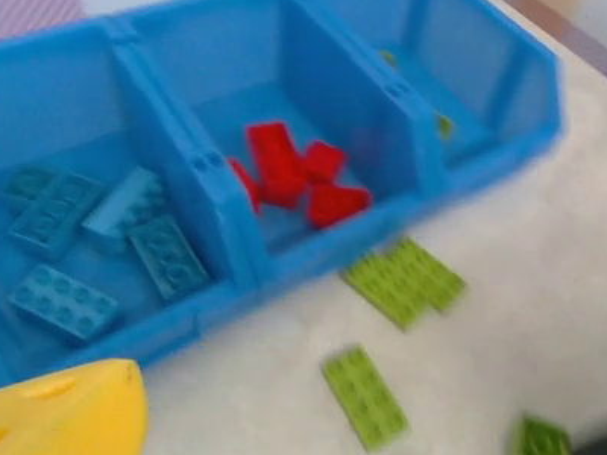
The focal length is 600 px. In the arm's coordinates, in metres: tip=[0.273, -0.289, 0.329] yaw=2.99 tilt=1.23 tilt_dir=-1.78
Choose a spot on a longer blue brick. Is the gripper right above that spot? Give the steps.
Longer blue brick: at (137, 200)
Where the gripper would land: below the image
Error right in the image ≈ -0.138 m
Error up in the image ≈ 0.248 m
Image right, in the arm's axes = (cos(yaw), sin(yaw)) = (cos(2.99), sin(2.99)) = (-0.989, 0.151)
Image up, in the arm's axes = (-sin(yaw), cos(yaw)) = (-0.151, -0.989)
Move = error right · image right + error up · image up = -0.138 · (-0.989, 0.151) + 0.248 · (-0.151, -0.989) = (0.099, -0.266) m
Goal = tip + move = (0.273, -0.289) + (0.099, -0.266) = (0.372, -0.555) m
Distance to move = √(0.099² + (-0.266)²) = 0.284 m
Lined up (within 0.02 m)? 0.284 ≥ 0.02, so no
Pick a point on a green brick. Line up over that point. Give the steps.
Green brick: at (352, 376)
Where the gripper would land: below the image
Error right in the image ≈ 0.029 m
Error up in the image ≈ 0.138 m
Image right, in the arm's axes = (cos(yaw), sin(yaw)) = (cos(2.99), sin(2.99)) = (-0.989, 0.151)
Image up, in the arm's axes = (-sin(yaw), cos(yaw)) = (-0.151, -0.989)
Move = error right · image right + error up · image up = 0.029 · (-0.989, 0.151) + 0.138 · (-0.151, -0.989) = (-0.050, -0.132) m
Goal = tip + move = (0.273, -0.289) + (-0.050, -0.132) = (0.223, -0.421) m
Distance to move = √((-0.050)² + (-0.132)²) = 0.141 m
Lined up before moving (within 0.02 m)? 0.141 ≥ 0.02, so no
